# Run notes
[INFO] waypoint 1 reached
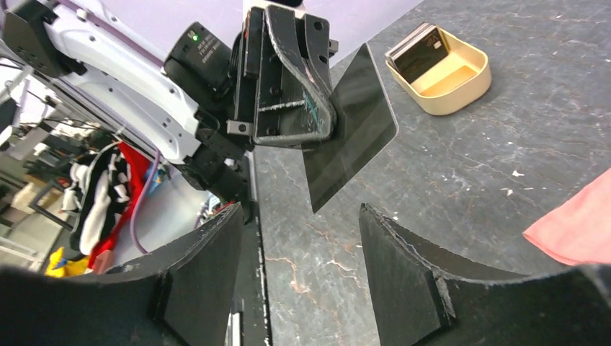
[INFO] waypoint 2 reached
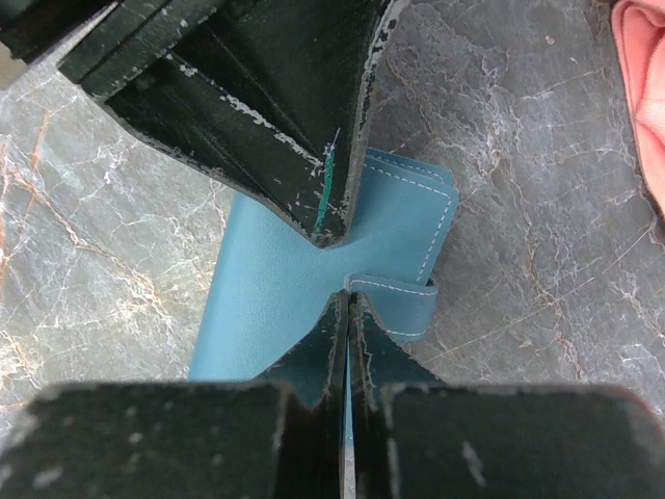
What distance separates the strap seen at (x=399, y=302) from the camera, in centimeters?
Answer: About 16 centimetres.
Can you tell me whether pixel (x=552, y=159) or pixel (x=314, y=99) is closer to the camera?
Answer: Pixel (x=314, y=99).
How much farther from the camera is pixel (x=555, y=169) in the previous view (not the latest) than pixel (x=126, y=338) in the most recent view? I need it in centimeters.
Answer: 14 centimetres.
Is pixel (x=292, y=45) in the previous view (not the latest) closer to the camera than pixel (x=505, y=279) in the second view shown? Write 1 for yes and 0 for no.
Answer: 0
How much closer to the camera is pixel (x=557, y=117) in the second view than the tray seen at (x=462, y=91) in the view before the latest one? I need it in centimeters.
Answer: 25 centimetres.
